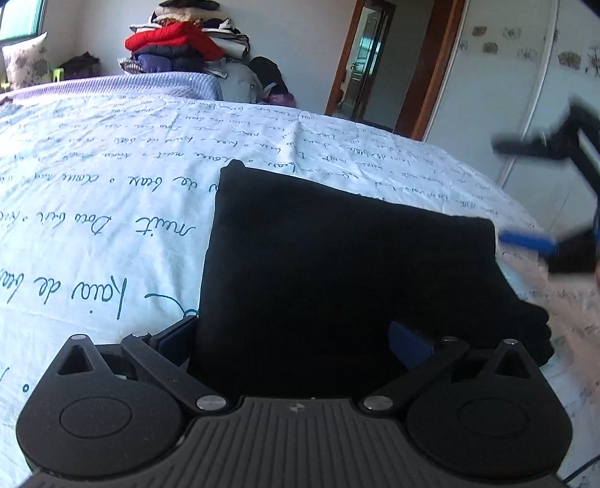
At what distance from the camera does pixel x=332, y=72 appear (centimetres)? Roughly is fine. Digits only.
223
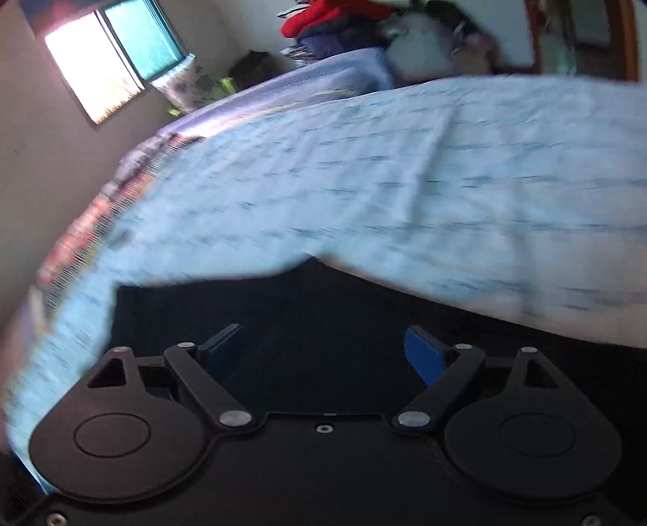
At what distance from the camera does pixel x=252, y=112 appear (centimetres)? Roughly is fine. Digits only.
100
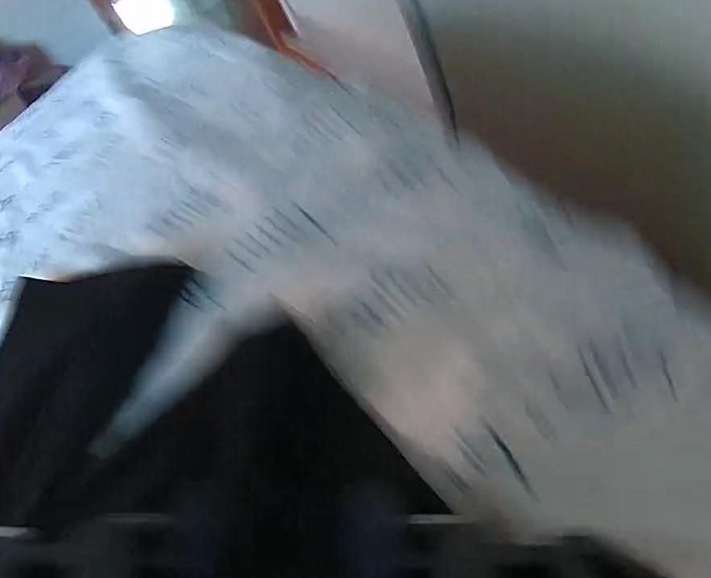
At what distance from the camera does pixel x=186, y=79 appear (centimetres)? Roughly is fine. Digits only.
44
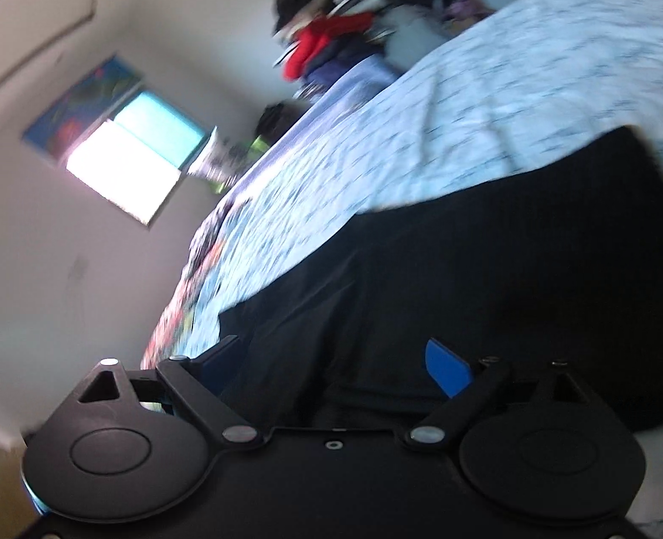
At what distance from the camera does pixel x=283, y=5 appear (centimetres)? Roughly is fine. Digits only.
160
